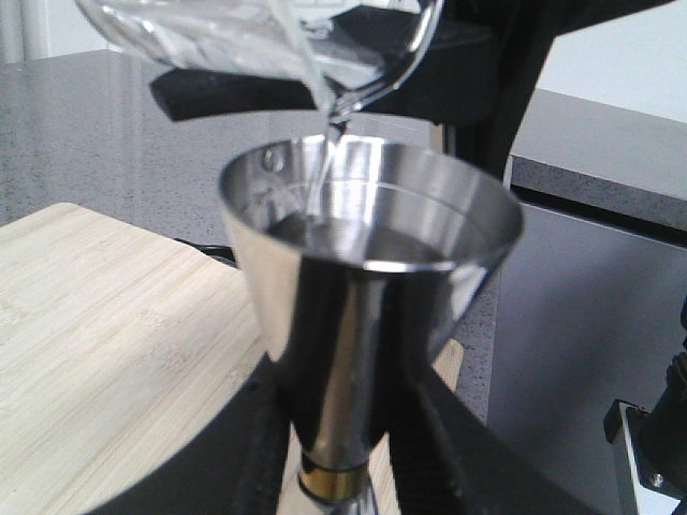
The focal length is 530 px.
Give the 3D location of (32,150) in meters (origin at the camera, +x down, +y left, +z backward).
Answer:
(-0.074, 0.270, -0.463)

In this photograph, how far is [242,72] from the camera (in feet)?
0.334

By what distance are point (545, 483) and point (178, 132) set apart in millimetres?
555

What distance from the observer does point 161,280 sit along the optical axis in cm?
30.3

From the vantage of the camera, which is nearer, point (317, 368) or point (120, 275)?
point (317, 368)

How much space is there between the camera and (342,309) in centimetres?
6.5

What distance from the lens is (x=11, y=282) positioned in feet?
0.911

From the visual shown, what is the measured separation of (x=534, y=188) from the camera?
0.686 meters

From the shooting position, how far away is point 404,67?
4.28 inches

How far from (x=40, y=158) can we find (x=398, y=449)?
1.486ft

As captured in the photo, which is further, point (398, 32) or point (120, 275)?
point (120, 275)

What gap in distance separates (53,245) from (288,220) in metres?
0.269

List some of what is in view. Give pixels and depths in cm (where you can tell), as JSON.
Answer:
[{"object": "clear glass beaker", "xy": [258, 42]}, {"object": "jigger", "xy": [366, 279], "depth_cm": 6.1}]

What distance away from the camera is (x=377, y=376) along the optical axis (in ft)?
0.251

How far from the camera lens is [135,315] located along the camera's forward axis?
27.3 centimetres

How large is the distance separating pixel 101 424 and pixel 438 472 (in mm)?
182

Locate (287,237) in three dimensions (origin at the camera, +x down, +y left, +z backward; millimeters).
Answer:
(0, 10, -96)

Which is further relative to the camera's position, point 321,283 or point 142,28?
point 142,28
